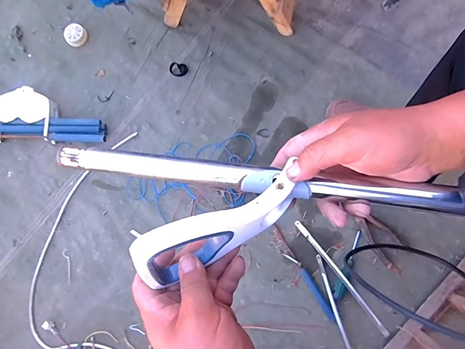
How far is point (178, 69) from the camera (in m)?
0.81
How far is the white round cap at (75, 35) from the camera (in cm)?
84.0
